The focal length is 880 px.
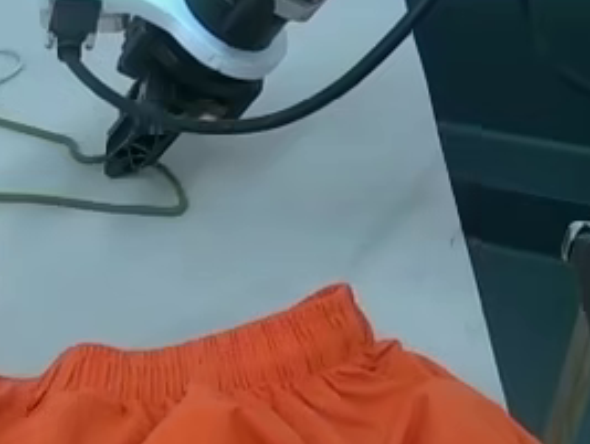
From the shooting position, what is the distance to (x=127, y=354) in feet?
1.048

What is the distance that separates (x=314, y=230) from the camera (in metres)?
0.405

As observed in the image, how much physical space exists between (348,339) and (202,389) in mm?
60

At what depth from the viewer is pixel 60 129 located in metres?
0.481

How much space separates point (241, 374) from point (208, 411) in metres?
0.039

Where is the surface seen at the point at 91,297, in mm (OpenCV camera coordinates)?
(-89, 33, 375)

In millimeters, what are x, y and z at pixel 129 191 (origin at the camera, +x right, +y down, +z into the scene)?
(-84, -16, 435)

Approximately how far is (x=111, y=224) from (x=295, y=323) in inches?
5.46

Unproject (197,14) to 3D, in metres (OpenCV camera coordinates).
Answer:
(-0.045, -0.094, 0.390)

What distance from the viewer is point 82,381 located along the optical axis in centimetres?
30.6

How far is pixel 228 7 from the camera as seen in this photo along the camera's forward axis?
38.8 centimetres

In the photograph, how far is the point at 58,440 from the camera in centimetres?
27.2

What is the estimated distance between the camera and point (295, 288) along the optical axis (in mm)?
376

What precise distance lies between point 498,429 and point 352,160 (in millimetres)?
203

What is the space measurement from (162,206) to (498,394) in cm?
18.0

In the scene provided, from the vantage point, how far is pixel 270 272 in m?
0.385

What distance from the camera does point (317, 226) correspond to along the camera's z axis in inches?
16.05

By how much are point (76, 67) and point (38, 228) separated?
0.080 m
